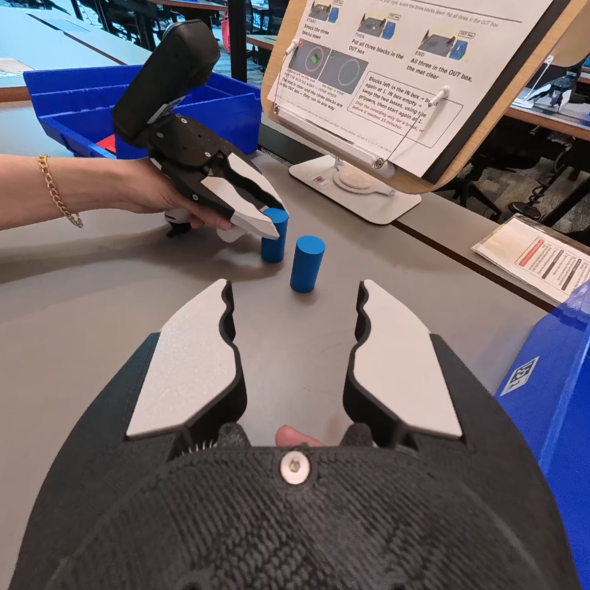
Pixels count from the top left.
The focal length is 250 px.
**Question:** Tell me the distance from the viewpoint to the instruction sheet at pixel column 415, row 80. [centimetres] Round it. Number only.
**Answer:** 28

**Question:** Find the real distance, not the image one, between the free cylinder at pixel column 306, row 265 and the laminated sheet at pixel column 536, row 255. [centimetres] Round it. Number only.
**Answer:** 40

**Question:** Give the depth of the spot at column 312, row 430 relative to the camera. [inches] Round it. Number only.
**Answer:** 8

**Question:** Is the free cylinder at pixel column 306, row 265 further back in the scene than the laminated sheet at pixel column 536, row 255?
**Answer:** no

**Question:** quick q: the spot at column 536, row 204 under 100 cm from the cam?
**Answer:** no

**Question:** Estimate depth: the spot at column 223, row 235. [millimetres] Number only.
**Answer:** 285

